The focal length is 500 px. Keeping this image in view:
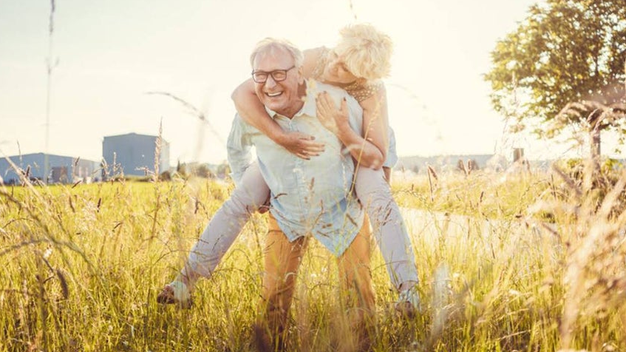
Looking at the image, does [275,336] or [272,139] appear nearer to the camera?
[275,336]

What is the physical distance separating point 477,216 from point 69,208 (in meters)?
2.43

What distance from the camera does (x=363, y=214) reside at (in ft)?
8.48

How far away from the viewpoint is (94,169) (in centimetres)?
344

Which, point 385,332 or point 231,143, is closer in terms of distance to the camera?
point 385,332

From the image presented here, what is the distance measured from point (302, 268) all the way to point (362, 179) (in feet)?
1.74

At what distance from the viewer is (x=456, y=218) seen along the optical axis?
339cm

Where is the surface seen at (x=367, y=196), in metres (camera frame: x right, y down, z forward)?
(0.26, 0.10, 2.36)

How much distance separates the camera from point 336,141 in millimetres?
2532

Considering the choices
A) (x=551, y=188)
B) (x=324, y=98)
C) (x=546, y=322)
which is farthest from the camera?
(x=551, y=188)

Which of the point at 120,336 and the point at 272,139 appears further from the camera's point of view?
the point at 272,139

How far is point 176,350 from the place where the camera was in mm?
1816

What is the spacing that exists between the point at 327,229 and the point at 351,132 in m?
0.54

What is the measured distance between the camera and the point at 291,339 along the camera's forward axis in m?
1.94

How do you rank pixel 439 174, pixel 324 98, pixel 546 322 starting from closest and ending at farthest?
pixel 546 322 < pixel 324 98 < pixel 439 174

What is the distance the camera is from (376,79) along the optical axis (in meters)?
2.55

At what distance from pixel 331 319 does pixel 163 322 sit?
898 mm

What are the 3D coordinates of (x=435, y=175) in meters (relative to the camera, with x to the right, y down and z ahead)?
(0.68, 0.00, 2.77)

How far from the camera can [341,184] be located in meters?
2.52

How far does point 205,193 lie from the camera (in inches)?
210

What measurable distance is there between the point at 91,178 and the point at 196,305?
2.42 m

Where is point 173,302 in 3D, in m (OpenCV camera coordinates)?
(-0.61, 0.55, 2.16)

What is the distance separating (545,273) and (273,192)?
1.37 m
